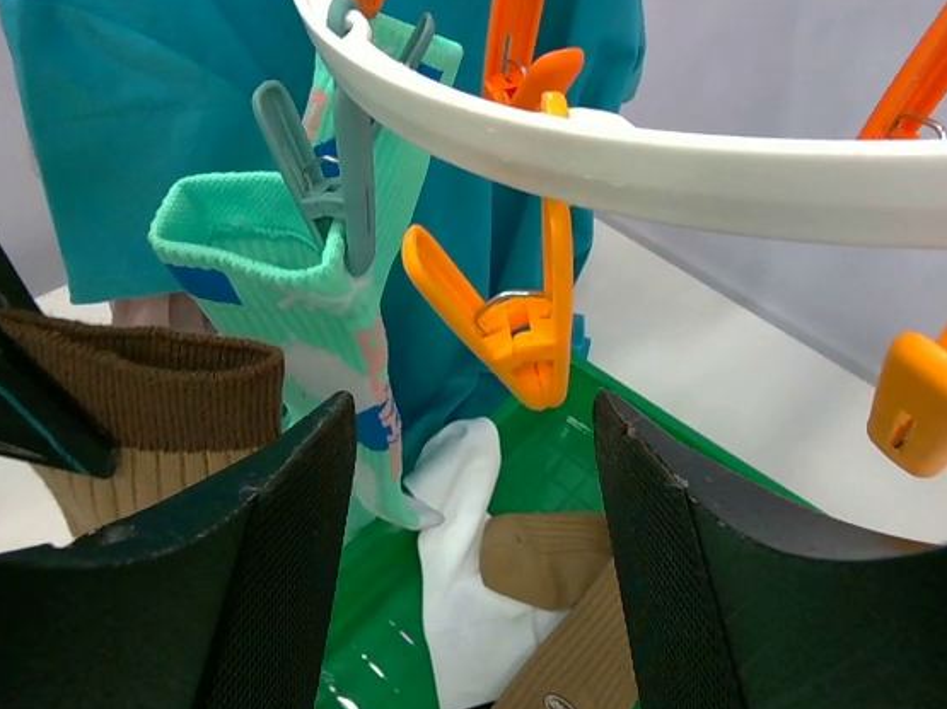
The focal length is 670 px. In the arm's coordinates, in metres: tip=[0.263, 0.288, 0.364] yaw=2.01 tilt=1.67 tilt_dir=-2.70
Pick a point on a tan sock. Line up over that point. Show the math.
Tan sock: pixel (569, 592)
Spot straight below the gripper: below the picture
Gap right in the picture ~ 0.078 m
Gap up in the picture ~ 0.103 m
Picture right, in the arm's axes = (cos(yaw), sin(yaw)) = (cos(2.01), sin(2.01)) = (-0.425, 0.905)
Picture up, in the arm's axes = (-sin(yaw), cos(yaw)) = (-0.905, -0.425)
Move = gap right * picture right + gap up * picture up = 0.078 * (-0.425, 0.905) + 0.103 * (-0.905, -0.425) = (-0.126, 0.027) m
Target = tip + move = (0.263, 0.288) + (-0.126, 0.027) = (0.137, 0.315) m
Distance to move = sqrt((-0.126)**2 + 0.027**2) = 0.129 m
Lined up already (within 0.02 m)? 0.129 >= 0.02, so no
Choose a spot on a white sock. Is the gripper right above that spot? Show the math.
White sock: pixel (468, 575)
Spot straight below the gripper: below the picture
Gap right in the picture ~ 0.011 m
Gap up in the picture ~ 0.121 m
Picture right, in the arm's axes = (cos(yaw), sin(yaw)) = (cos(2.01), sin(2.01)) = (-0.425, 0.905)
Picture up, in the arm's axes = (-sin(yaw), cos(yaw)) = (-0.905, -0.425)
Move = gap right * picture right + gap up * picture up = 0.011 * (-0.425, 0.905) + 0.121 * (-0.905, -0.425) = (-0.114, -0.041) m
Target = tip + move = (0.263, 0.288) + (-0.114, -0.041) = (0.149, 0.247) m
Distance to move = sqrt((-0.114)**2 + (-0.041)**2) = 0.121 m
Lined up (within 0.02 m)? 0.121 >= 0.02, so no
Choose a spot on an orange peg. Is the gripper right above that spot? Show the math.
Orange peg: pixel (528, 336)
Spot straight below the gripper: below the picture
Gap right in the picture ~ 0.011 m
Gap up in the picture ~ 0.009 m
Picture right, in the arm's axes = (cos(yaw), sin(yaw)) = (cos(2.01), sin(2.01)) = (-0.425, 0.905)
Picture up, in the arm's axes = (-sin(yaw), cos(yaw)) = (-0.905, -0.425)
Move = gap right * picture right + gap up * picture up = 0.011 * (-0.425, 0.905) + 0.009 * (-0.905, -0.425) = (-0.013, 0.006) m
Target = tip + move = (0.263, 0.288) + (-0.013, 0.006) = (0.250, 0.294) m
Distance to move = sqrt((-0.013)**2 + 0.006**2) = 0.014 m
Lined up (within 0.02 m)? 0.014 < 0.02, so yes
